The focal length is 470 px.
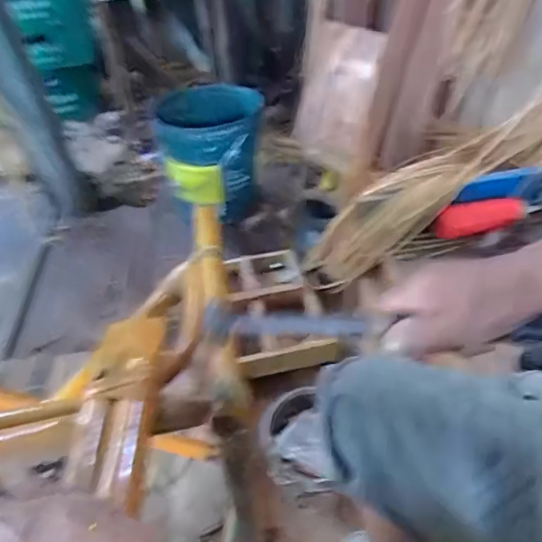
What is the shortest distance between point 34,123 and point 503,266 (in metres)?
1.289

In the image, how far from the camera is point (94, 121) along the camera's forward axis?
2.319 meters

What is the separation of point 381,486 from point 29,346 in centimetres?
95.0

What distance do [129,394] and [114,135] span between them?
214.9 cm

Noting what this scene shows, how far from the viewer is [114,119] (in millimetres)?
2385

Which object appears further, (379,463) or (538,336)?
(379,463)

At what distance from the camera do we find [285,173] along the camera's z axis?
188.2 cm

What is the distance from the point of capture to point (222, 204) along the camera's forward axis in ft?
4.418

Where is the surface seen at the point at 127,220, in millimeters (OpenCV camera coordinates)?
(-442, -156, 1432)

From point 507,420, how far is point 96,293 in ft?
3.432

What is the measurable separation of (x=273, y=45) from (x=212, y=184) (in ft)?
4.810

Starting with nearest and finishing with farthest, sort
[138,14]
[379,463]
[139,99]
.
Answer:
[379,463] < [138,14] < [139,99]

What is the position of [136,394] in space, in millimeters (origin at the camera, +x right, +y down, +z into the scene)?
(-97, 90, 337)

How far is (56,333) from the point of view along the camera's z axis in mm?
1129

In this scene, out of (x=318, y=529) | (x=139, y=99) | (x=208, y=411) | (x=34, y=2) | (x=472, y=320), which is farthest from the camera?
(x=139, y=99)

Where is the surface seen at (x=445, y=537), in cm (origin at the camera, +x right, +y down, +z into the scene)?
(14.6, 22.3, 39.0)

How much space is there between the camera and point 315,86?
184.0 cm

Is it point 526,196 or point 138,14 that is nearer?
point 526,196

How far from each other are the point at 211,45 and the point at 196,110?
1270 mm

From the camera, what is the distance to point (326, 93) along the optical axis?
72.48 inches

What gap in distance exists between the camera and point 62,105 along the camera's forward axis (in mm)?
2241

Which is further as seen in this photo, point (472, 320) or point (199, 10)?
point (199, 10)

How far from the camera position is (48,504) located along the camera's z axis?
0.226 meters
